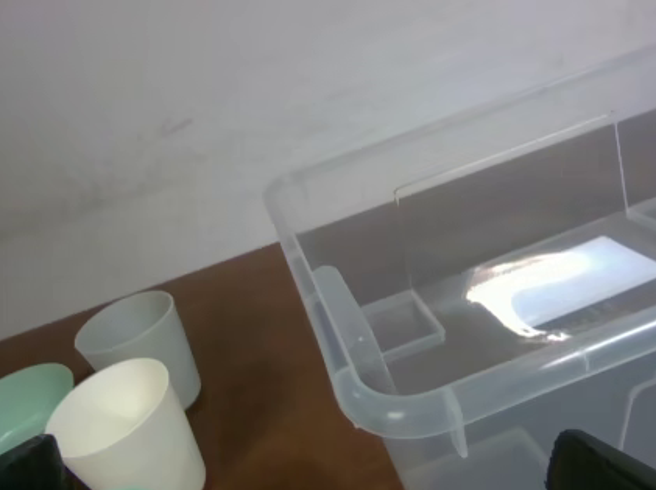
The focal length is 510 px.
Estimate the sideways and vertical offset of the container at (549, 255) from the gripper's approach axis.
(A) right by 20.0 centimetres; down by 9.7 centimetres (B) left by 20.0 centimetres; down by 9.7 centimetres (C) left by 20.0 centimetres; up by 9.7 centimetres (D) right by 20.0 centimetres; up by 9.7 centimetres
A
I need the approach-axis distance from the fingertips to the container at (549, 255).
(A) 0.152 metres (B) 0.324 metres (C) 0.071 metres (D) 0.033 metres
B
